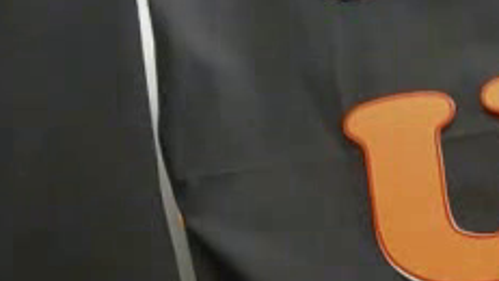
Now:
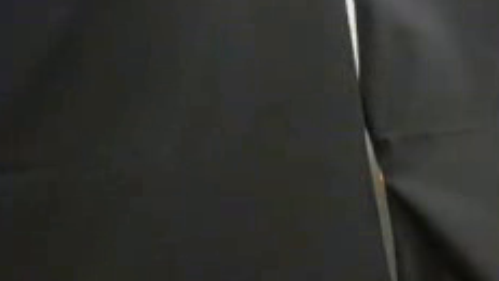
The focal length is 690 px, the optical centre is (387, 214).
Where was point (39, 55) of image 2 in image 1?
out of view
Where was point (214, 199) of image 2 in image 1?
[11, 244]
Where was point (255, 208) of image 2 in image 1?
[53, 252]
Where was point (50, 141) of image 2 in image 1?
out of view
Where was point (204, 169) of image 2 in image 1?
out of view
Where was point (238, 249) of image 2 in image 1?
out of view
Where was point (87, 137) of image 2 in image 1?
out of view
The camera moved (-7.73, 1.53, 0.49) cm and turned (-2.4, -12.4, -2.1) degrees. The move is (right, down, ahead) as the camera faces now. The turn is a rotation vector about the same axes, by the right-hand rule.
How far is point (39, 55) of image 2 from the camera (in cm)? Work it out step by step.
In image 1: out of view, so can't triangulate
Depth ≈ 71.7 cm
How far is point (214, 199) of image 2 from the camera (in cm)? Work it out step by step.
In image 1: (11, 244)
Lens distortion: too large to triangulate
Depth ≈ 86.5 cm
